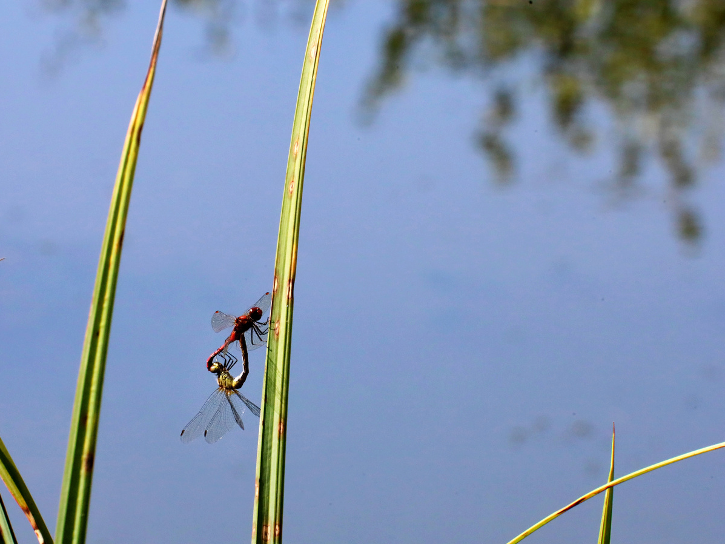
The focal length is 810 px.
the mating dragonfly pair longest visible dimension: 0.063 m
sensor-to-mating dragonfly pair distance: 0.321 m
